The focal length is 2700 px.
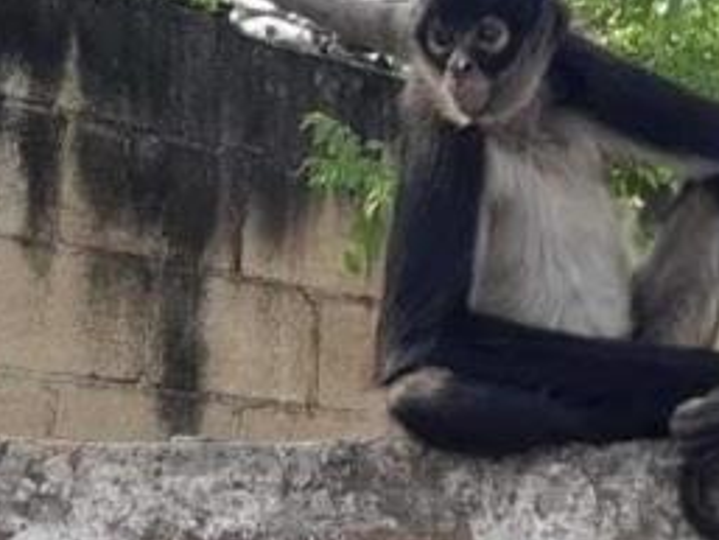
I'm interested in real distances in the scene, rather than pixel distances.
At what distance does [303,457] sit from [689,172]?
1183mm

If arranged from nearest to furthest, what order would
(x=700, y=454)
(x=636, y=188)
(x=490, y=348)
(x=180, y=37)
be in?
(x=700, y=454) → (x=490, y=348) → (x=636, y=188) → (x=180, y=37)

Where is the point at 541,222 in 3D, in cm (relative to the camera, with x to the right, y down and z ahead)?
(34, -9, 499)

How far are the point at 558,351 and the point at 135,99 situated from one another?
382 centimetres

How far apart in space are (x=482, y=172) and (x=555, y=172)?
380 mm

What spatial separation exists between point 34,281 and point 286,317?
966mm

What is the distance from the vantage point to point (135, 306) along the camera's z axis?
7.85 m

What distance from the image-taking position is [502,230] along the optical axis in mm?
4964

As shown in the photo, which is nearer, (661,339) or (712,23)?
(661,339)

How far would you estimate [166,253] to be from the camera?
7.92 meters

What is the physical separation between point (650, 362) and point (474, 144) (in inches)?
29.0

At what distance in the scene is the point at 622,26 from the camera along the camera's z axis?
24.9ft

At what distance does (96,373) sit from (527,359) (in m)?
3.61

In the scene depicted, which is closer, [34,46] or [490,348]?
[490,348]

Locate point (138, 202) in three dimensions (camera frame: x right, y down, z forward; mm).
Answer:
(-641, -195, 7852)

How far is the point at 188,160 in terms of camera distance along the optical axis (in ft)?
26.2

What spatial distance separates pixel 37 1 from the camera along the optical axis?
7648mm

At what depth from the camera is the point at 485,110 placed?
472 centimetres

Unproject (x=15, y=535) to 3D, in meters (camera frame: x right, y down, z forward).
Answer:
(-0.49, 0.38, 3.90)

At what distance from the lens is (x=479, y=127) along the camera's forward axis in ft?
15.5

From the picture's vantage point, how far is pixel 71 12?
25.3 ft

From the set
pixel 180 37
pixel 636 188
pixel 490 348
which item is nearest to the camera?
pixel 490 348

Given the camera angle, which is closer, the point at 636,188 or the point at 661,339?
the point at 661,339
